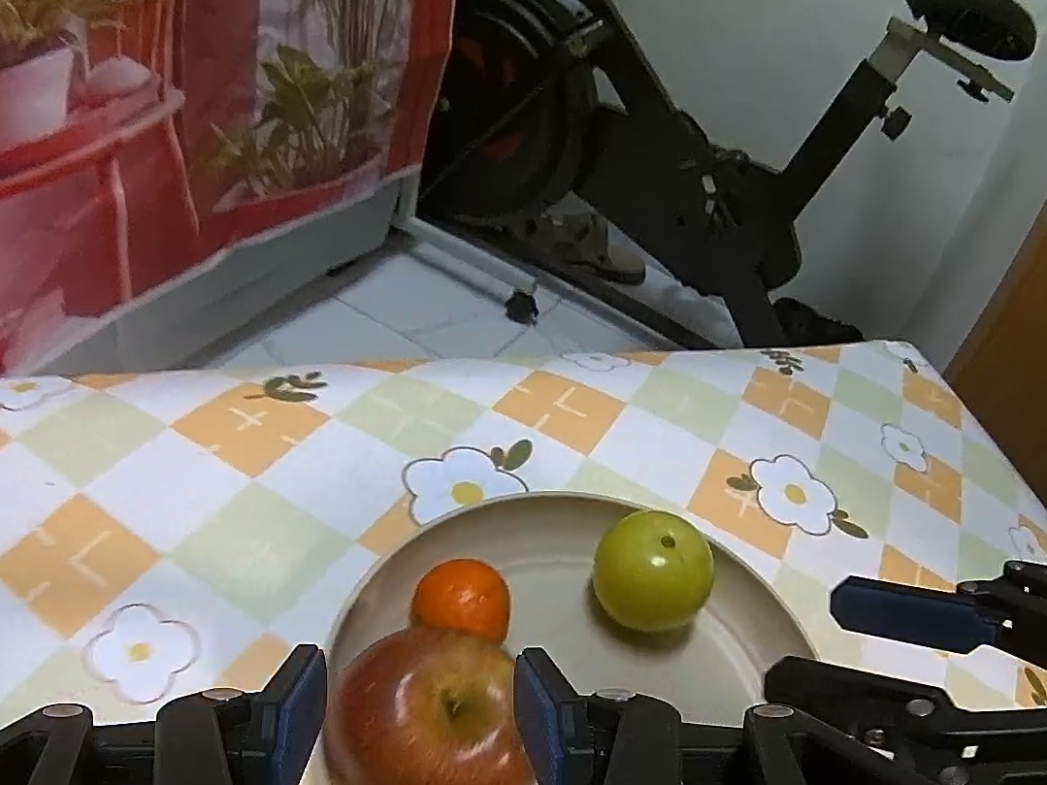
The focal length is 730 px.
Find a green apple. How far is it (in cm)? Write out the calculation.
Position in the image: (654, 565)
Opposite edges: (648, 632), (658, 512)
Span in pixels = √((658 - 648)² + (632 - 512)²) = 120 px
Actual span ≈ 4.6 cm
Distance = focal length · actual span / span in pixels = 730 · 4.6 / 120 = 28.0 cm
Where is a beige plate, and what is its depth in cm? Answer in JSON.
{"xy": [536, 539], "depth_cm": 29.5}
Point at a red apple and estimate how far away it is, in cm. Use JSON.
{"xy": [422, 735], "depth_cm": 19.1}
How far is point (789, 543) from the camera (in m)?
0.329
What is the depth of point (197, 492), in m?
0.309
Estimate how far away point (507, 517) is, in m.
0.290
